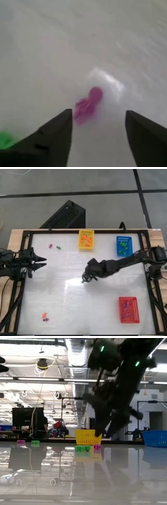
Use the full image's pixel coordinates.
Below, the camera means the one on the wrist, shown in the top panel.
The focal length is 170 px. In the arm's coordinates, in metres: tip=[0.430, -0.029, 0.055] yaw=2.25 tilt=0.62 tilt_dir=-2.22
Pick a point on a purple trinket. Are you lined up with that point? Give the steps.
Purple trinket: at (88, 106)
Going straight down, the gripper lands at: (103, 120)
Error right in the image ≈ -0.013 m
Error up in the image ≈ 0.012 m
Image right, in the arm's axes = (cos(yaw), sin(yaw)) = (cos(2.25), sin(2.25)) = (-0.628, 0.778)
Image up, in the arm's axes = (-sin(yaw), cos(yaw)) = (-0.778, -0.628)
Move = error right × image right + error up × image up = -0.013 × (-0.628, 0.778) + 0.012 × (-0.778, -0.628) = (-0.001, -0.018) m
Goal = tip + move = (0.430, -0.029) + (-0.001, -0.018) = (0.429, -0.047) m
Distance to move = √((-0.001)² + (-0.018)²) = 0.018 m
Lined up (within 0.02 m)? 0.018 < 0.02, so yes
